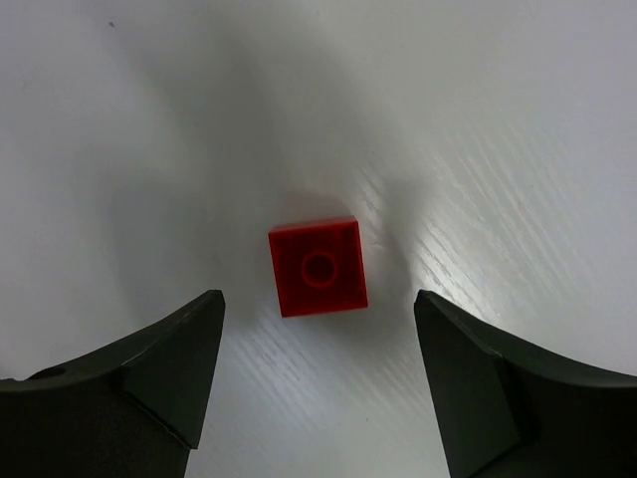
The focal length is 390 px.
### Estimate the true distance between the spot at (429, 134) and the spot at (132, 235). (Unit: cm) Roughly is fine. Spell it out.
twelve centimetres

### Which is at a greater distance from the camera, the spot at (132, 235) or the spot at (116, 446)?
the spot at (132, 235)

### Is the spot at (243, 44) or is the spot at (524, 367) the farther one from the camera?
the spot at (243, 44)

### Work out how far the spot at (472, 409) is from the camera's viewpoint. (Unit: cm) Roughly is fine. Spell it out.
ten centimetres

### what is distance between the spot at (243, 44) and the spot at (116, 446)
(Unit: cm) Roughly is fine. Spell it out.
thirteen centimetres

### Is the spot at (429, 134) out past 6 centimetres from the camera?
yes

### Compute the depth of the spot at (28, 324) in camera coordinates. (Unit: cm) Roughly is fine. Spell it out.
sixteen centimetres

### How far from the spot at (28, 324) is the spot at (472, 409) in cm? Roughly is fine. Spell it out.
eighteen centimetres

